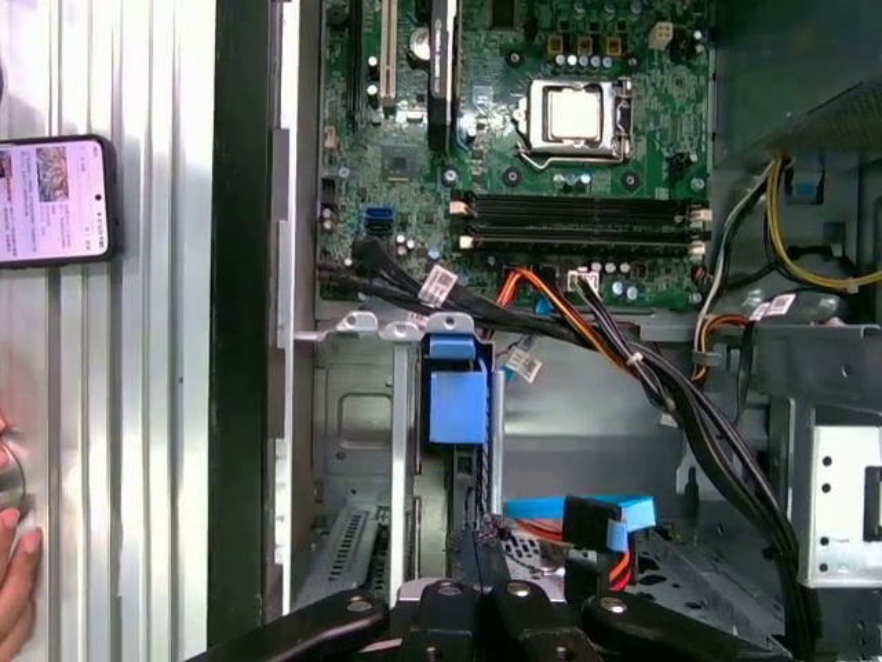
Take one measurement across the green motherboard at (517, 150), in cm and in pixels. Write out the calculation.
Physical size ≈ 24.3 cm
Edge pixels: (322, 146), (707, 155)
Apparent size = √((707 − 322)² + (155 − 146)²) = 385 px
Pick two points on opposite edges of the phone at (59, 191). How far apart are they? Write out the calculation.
Physical size ≈ 8.0 cm
Edge pixels: (59, 137), (59, 264)
Apparent size = 264 − 137 = 127 px
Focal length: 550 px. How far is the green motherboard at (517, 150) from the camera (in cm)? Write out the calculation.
Depth = focal length × physical size / apparent size = 550 × 24.3 / 385 = 34.7 cm
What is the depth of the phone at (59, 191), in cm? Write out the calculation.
Depth = focal length × physical size / apparent size = 550 × 8.0 / 127 = 34.6 cm
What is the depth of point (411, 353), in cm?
20.9
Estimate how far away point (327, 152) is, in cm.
33.8
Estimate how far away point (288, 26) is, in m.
0.189
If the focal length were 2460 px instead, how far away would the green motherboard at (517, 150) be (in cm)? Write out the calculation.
Depth = focal length × physical size / apparent size = 2460 × 24.3 / 385 = 155.3 cm
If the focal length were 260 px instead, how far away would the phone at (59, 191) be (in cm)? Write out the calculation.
Depth = focal length × physical size / apparent size = 260 × 8.0 / 127 = 16.4 cm
